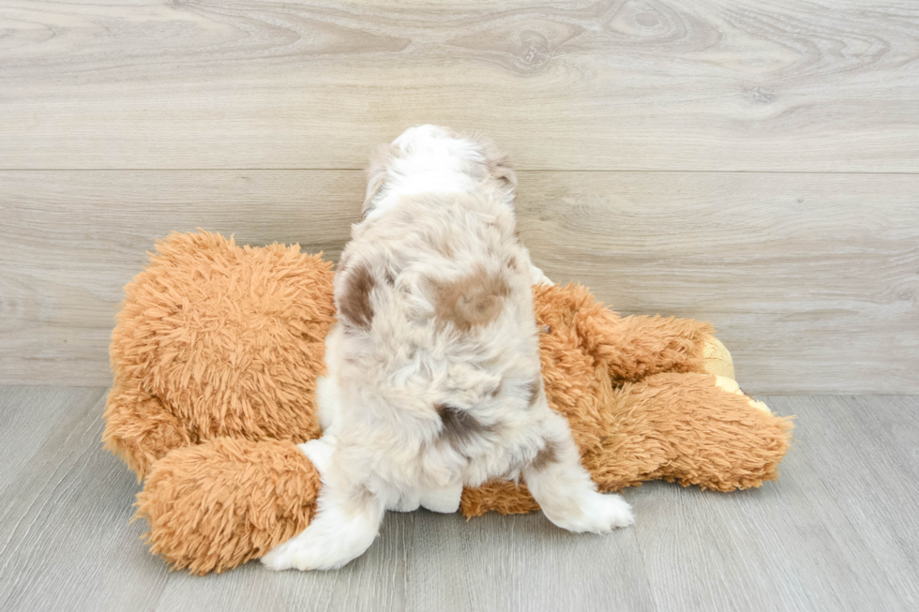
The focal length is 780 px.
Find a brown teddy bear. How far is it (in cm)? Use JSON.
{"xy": [267, 367], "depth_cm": 51.9}
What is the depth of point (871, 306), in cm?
64.3
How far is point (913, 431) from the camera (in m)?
0.64
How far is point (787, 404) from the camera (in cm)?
67.4
